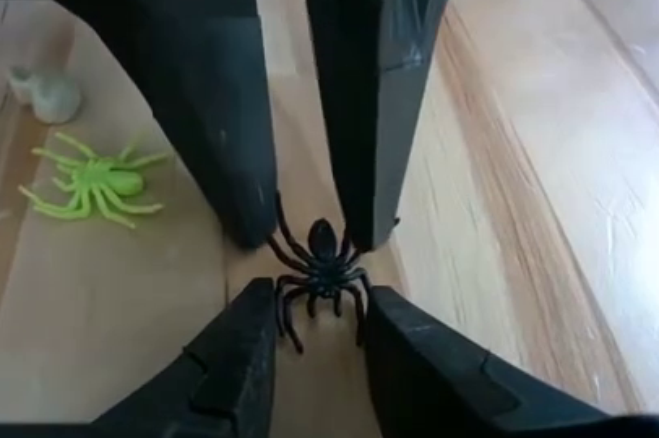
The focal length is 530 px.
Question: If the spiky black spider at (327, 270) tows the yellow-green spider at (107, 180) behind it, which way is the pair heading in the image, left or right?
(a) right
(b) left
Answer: (a) right

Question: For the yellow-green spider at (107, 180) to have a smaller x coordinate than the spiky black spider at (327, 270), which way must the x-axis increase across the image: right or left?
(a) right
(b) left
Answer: (a) right

